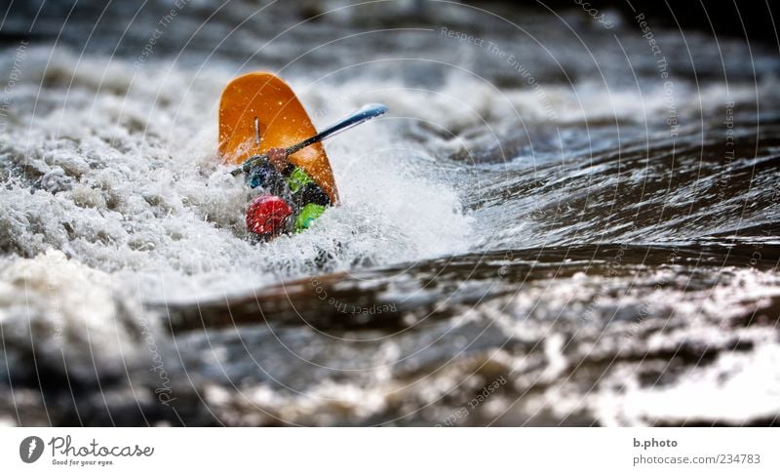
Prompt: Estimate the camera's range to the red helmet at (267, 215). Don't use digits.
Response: four hundred forty-eight centimetres

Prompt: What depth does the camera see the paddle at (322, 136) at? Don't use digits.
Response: four hundred eighty-one centimetres

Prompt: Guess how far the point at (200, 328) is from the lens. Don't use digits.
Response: three hundred eighty-two centimetres

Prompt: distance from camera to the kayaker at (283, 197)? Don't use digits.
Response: four hundred seventy-five centimetres

